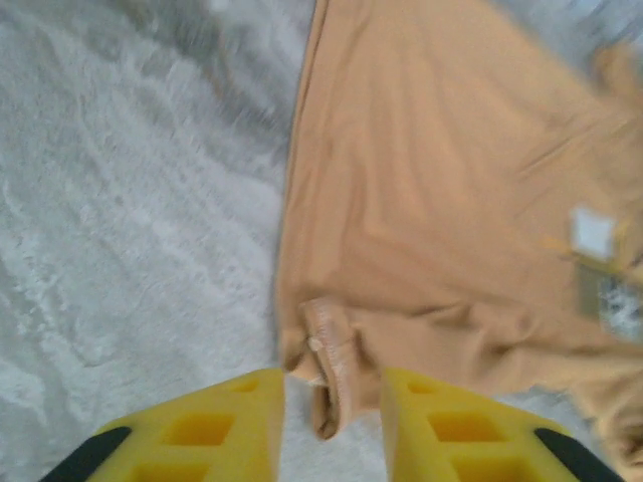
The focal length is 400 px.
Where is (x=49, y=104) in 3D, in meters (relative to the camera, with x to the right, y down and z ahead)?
(-0.127, -0.063, 0.179)

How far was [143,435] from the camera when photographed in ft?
0.203

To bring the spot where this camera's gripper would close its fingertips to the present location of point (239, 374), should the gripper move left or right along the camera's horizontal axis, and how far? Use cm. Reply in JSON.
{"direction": "left", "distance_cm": 4.4}

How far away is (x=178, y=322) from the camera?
18.6 cm

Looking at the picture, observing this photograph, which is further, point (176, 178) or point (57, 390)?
point (176, 178)

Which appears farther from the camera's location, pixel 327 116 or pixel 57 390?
pixel 327 116

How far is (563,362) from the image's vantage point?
0.296 meters

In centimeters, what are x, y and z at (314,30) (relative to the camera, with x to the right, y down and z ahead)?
(-0.8, -14.4, 26.7)

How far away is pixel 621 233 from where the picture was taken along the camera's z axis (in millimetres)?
418

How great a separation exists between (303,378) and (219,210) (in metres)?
0.099

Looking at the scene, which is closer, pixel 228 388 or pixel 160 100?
pixel 228 388

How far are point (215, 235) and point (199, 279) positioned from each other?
2.4 centimetres

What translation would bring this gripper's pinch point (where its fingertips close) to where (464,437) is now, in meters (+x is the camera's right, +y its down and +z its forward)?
(0.024, 0.001, -0.021)

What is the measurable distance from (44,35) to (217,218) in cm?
11.6

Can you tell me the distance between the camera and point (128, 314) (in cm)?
17.7

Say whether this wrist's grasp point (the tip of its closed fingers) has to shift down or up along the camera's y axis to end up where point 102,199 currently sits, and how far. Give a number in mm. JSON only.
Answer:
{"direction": "up", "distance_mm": 55}

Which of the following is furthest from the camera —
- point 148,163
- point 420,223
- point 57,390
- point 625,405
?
point 625,405

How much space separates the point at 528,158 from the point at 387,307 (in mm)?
222

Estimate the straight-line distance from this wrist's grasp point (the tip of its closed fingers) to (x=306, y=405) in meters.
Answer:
0.127

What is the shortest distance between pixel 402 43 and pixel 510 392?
271 mm

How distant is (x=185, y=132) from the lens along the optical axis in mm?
207

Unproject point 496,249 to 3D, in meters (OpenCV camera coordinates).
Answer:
(0.135, 0.006, 0.311)

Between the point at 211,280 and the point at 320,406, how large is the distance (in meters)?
0.088

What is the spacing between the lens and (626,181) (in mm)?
450

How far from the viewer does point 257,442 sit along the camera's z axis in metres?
0.065

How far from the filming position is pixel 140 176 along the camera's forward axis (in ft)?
0.629

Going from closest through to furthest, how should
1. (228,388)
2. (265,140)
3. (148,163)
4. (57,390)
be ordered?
(228,388) → (57,390) → (148,163) → (265,140)
